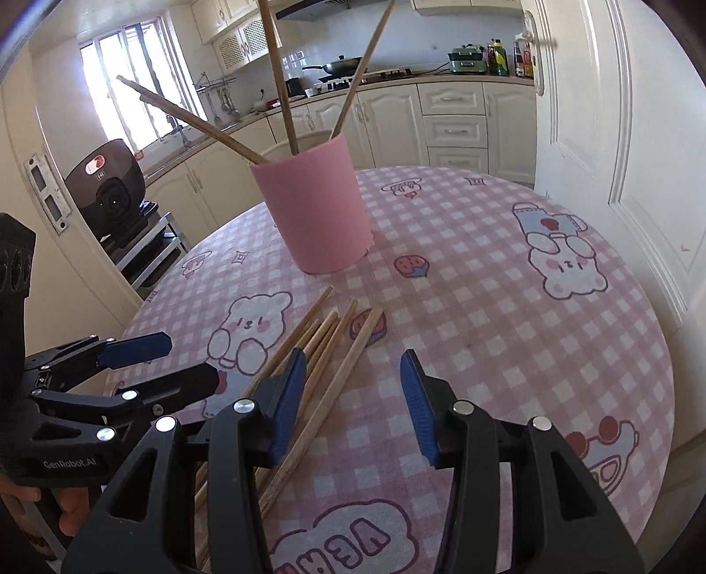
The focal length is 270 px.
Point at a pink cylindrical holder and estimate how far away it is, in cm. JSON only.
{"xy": [309, 190], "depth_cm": 18.6}
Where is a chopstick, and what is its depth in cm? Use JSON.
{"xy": [361, 68], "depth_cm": 15.7}
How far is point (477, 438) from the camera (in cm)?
6.2
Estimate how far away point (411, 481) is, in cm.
10.9
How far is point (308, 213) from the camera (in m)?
0.20
